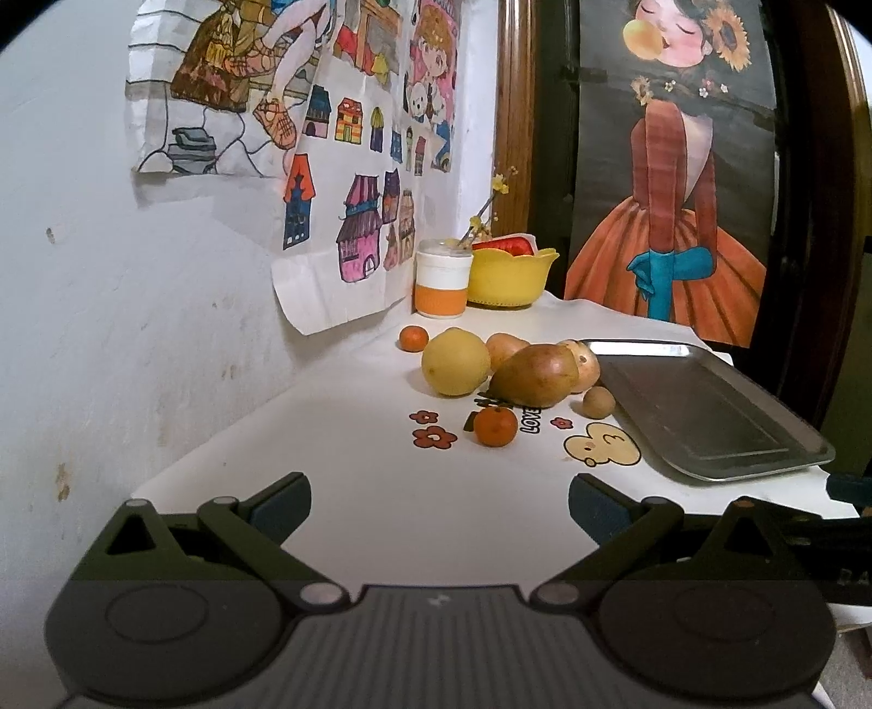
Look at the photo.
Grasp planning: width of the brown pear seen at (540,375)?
Roughly 0.069m

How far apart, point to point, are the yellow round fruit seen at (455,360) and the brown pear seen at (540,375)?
Roughly 0.068m

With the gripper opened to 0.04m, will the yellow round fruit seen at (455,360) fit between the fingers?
No

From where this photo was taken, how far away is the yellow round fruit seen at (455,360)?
Roughly 0.322m

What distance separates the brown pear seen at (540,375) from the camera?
Roughly 0.309m

